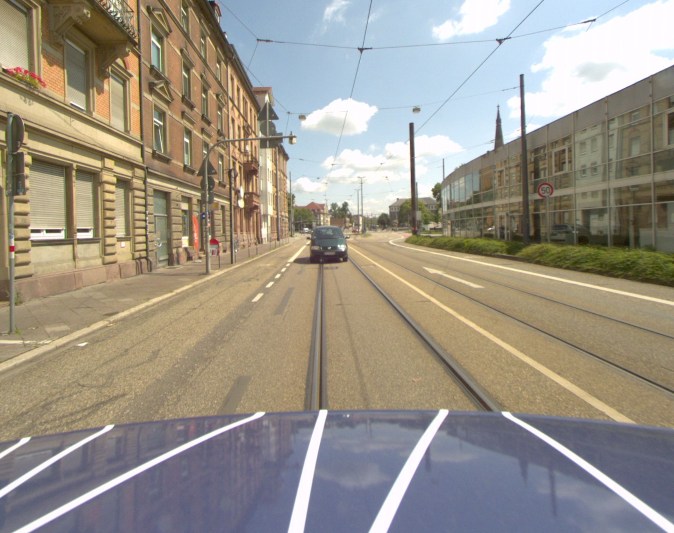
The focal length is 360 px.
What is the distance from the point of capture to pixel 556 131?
1962 centimetres

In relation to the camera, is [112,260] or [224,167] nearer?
[112,260]

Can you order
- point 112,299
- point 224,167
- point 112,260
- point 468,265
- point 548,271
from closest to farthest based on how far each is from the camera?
point 112,299, point 112,260, point 548,271, point 468,265, point 224,167

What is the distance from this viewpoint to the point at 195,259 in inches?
727

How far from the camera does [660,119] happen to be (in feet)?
45.5

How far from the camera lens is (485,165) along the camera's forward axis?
2821 centimetres

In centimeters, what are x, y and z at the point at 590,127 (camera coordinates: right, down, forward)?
(1221, -679, 1719)

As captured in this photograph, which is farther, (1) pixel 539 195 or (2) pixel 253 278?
(1) pixel 539 195

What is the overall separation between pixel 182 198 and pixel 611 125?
66.9ft

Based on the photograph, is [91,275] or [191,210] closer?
[91,275]

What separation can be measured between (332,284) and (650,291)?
779 cm

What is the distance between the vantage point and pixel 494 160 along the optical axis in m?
26.6

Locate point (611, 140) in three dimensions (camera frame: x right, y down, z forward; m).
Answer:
(12.32, -5.70, 16.06)

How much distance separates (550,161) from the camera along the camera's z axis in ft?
66.8

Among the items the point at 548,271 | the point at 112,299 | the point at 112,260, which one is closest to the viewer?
the point at 112,299

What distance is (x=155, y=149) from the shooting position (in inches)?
591

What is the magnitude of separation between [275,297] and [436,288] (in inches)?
168

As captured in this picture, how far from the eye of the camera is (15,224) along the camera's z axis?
754 cm

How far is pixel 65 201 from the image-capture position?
9.31 m

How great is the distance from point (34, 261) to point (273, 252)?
18698 mm

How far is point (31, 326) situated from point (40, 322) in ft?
1.10

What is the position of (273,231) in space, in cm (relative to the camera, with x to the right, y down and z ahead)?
(-872, -488, 4761)

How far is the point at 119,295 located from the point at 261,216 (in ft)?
97.4
